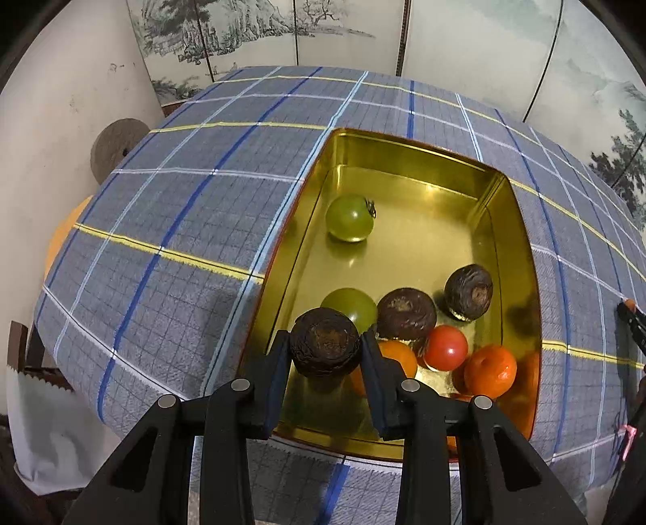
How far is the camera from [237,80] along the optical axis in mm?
402

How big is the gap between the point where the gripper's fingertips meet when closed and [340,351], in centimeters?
3.0

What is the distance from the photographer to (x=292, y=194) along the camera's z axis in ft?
0.737

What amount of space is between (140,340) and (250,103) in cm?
38.3

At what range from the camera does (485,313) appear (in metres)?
0.168

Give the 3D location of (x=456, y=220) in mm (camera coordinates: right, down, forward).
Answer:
(127, -50, 210)

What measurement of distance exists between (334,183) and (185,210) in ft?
0.503

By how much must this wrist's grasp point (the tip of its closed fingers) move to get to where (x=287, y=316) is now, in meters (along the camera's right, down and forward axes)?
(-0.025, -0.005, 0.038)

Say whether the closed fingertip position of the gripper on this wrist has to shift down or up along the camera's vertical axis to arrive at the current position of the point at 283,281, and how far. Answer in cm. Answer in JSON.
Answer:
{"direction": "up", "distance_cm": 2.9}

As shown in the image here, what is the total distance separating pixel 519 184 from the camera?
0.804 ft

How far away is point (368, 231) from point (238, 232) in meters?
0.111

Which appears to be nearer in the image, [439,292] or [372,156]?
[439,292]

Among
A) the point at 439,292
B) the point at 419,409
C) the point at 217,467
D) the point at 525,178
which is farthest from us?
the point at 525,178

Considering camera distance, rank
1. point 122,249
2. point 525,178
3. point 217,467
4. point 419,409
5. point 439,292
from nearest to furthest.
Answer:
point 217,467 < point 419,409 < point 439,292 < point 122,249 < point 525,178

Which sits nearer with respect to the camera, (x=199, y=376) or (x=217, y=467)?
(x=217, y=467)

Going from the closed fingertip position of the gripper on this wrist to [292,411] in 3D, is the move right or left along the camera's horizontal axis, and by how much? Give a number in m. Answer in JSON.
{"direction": "left", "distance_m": 0.020}

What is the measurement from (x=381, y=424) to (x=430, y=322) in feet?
0.297

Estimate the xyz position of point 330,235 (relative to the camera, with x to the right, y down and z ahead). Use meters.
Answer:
(0.005, -0.031, 0.200)

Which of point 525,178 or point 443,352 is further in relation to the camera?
point 525,178

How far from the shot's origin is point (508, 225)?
0.172 metres

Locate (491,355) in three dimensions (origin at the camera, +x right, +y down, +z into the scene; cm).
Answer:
(10.7, 5.2, 12.5)

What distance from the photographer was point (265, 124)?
11.40 inches

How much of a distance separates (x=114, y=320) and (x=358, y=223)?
0.768ft

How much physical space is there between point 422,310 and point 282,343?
89 mm

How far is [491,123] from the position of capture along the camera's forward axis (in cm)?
32.7

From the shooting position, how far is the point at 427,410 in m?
0.061

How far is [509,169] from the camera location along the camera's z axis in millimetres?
259
